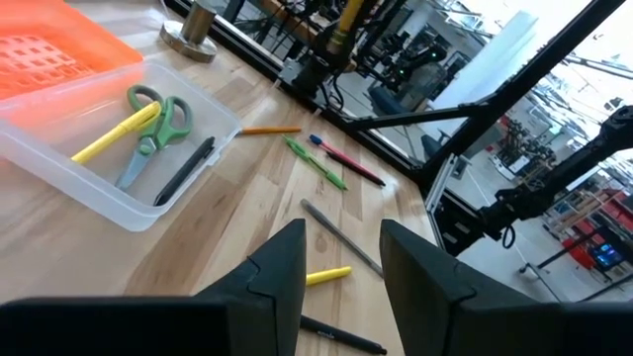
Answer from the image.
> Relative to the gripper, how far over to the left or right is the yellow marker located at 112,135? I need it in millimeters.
left: 201 mm
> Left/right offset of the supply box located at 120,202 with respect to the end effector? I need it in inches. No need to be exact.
left: 6 in
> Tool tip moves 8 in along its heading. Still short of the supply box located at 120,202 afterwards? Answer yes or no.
no
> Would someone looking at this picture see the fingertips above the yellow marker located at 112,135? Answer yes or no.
no
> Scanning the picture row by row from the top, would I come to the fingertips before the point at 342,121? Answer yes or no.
no
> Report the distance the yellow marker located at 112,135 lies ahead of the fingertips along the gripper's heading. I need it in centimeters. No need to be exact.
approximately 19 cm
